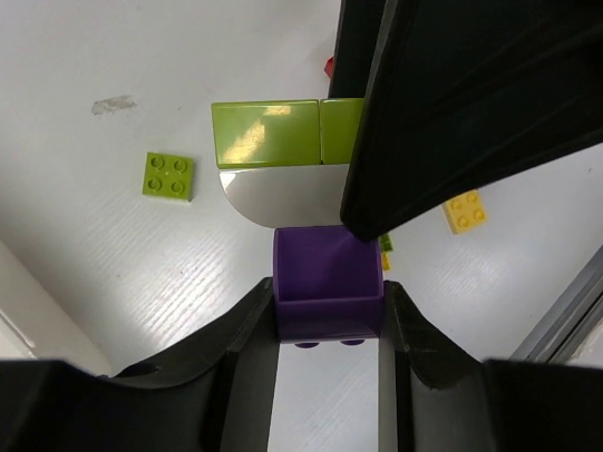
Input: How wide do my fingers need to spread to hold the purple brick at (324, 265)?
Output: ~3.4 cm.
